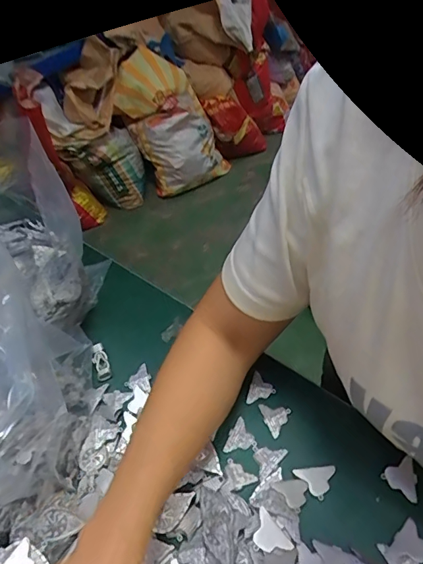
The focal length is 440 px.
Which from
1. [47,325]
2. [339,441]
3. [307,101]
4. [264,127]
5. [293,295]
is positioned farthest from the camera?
[264,127]

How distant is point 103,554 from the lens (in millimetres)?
277

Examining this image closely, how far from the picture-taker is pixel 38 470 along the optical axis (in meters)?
0.400

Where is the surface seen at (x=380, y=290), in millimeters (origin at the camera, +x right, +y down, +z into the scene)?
(102, 5, 266)

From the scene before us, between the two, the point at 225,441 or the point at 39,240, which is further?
the point at 39,240

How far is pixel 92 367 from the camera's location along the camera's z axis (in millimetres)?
492

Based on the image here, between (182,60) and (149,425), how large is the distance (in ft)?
5.848

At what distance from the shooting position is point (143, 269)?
5.432 ft

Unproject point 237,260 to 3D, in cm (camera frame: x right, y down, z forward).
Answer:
(2.2, -1.8, 36.5)

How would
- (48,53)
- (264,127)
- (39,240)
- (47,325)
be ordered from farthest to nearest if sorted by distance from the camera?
(264,127)
(48,53)
(39,240)
(47,325)

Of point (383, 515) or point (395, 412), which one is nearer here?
point (395, 412)

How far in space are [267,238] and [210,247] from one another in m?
1.343

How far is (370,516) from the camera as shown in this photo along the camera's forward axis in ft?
1.191

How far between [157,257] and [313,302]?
54.56 inches

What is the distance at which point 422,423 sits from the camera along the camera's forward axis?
263 millimetres

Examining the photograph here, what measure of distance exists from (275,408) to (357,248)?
22.1 centimetres

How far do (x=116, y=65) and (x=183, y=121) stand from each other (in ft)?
1.087

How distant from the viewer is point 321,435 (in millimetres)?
411

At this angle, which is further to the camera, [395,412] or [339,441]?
[339,441]

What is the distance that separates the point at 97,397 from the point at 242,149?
1660 millimetres

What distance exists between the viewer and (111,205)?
196.4 cm

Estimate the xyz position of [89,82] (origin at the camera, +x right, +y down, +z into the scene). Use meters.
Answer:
(-0.503, -0.828, 1.822)

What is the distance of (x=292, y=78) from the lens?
223.9 centimetres
